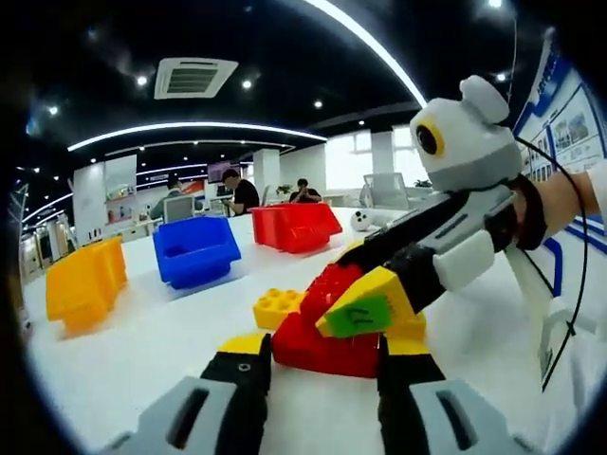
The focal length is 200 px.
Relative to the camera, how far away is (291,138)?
513.9cm

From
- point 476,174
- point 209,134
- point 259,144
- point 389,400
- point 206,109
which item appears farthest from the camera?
point 259,144

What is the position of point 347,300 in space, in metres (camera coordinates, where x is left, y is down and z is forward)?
(-0.014, 0.026, 0.089)

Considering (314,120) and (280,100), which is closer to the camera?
(280,100)

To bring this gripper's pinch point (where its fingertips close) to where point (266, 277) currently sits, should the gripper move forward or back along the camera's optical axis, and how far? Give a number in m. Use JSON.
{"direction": "forward", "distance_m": 0.125}

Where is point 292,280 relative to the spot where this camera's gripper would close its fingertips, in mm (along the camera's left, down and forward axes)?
(27, -7, 113)

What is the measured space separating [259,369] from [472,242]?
10.8 centimetres

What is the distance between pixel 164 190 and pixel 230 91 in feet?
13.326

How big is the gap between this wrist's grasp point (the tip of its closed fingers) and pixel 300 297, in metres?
0.032

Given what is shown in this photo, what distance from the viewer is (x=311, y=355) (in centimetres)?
10.2

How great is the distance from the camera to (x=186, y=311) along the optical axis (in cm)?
16.5

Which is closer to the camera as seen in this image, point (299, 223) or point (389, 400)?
point (389, 400)

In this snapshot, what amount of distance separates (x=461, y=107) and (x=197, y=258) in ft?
0.956

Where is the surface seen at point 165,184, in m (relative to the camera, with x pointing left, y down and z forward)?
(4.633, -1.818, 4.626)

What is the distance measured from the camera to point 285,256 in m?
0.330

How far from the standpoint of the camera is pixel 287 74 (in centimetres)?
217.5

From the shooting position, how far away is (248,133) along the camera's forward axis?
438.5cm

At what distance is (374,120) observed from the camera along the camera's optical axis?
409.5 cm

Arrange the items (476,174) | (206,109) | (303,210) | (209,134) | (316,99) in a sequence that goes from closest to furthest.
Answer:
1. (476,174)
2. (303,210)
3. (206,109)
4. (316,99)
5. (209,134)

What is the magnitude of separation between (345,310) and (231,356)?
0.057 m

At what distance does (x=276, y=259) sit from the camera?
12.44 inches

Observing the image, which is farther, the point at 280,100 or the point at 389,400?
the point at 280,100

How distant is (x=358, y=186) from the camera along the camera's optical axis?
16.254ft

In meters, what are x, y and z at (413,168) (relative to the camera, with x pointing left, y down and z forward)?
(-2.207, -1.743, 4.017)

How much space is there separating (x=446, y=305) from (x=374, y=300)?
4.93 inches

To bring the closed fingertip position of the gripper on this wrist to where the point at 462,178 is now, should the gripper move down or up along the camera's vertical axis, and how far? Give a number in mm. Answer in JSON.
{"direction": "up", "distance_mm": 92}

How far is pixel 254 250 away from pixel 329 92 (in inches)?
147.54
